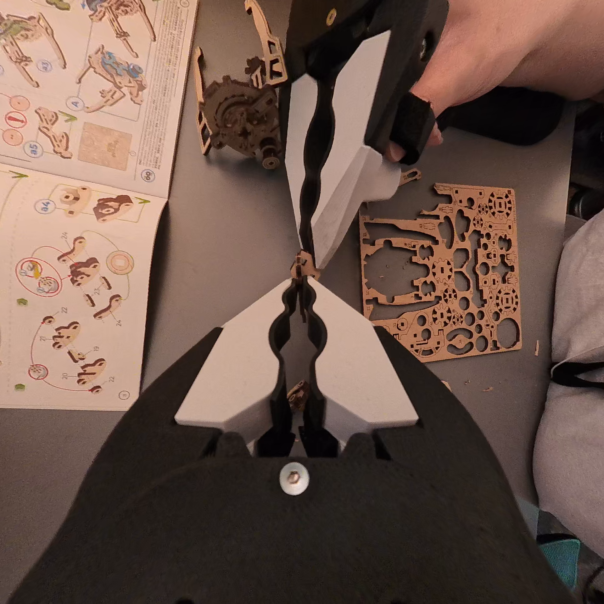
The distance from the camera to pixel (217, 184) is 0.191 m.
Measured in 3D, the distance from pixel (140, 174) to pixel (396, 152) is 0.168 m.
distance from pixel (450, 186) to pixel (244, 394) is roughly 0.269 m
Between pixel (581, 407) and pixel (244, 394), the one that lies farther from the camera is pixel (581, 407).
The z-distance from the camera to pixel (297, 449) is 0.203 m.
